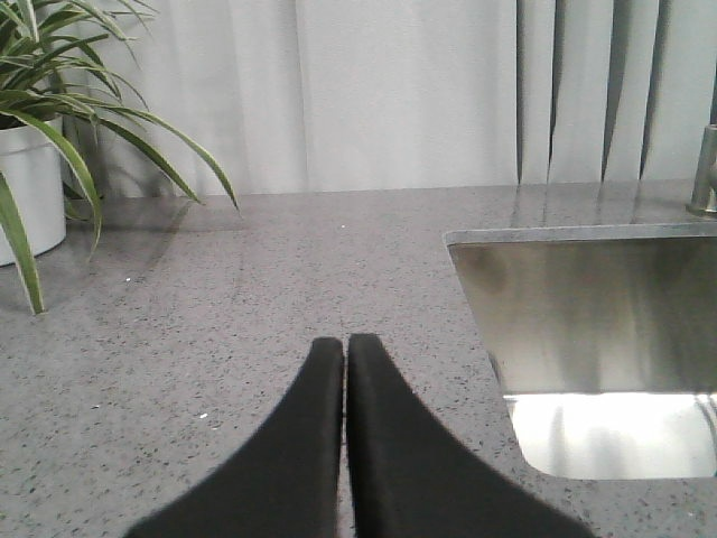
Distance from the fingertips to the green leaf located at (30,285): 15.4 inches.
